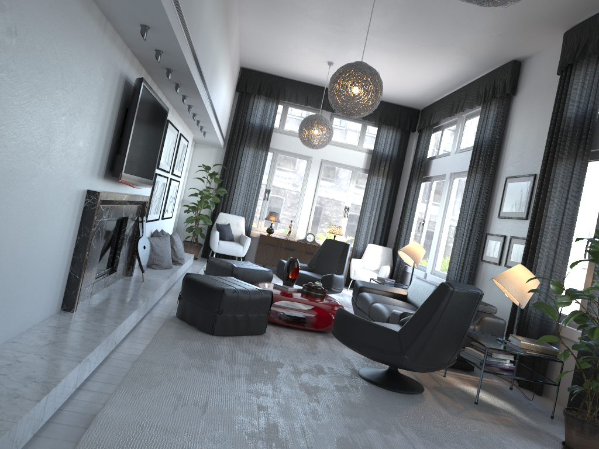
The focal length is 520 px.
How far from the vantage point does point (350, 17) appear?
5750 mm

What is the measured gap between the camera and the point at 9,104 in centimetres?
202

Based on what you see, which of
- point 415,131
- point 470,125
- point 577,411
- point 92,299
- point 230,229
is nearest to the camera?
point 577,411

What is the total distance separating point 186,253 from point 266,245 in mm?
1420

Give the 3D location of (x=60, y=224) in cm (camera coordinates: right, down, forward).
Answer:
(-133, 12, 288)

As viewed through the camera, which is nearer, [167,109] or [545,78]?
[167,109]

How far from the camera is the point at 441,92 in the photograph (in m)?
7.82

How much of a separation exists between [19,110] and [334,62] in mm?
5852

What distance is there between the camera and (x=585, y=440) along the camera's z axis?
116 inches

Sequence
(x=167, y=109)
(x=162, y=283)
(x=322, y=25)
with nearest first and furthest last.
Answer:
1. (x=167, y=109)
2. (x=162, y=283)
3. (x=322, y=25)

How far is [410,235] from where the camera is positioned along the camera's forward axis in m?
8.30

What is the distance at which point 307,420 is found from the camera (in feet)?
8.78

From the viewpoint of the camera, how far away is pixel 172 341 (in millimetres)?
3567

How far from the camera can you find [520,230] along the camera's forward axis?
5.22 m

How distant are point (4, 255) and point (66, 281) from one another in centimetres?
98

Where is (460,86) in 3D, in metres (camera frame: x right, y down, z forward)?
(2.28, -1.67, 7.35)

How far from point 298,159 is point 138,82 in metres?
5.62

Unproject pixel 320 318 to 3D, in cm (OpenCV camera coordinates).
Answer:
(22, 120, 539)

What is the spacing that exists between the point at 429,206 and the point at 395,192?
41.2 inches

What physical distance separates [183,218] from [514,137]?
5.41 metres

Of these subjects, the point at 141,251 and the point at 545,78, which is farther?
the point at 545,78

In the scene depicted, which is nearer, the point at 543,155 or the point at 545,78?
the point at 543,155

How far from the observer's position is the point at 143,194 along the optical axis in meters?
4.94
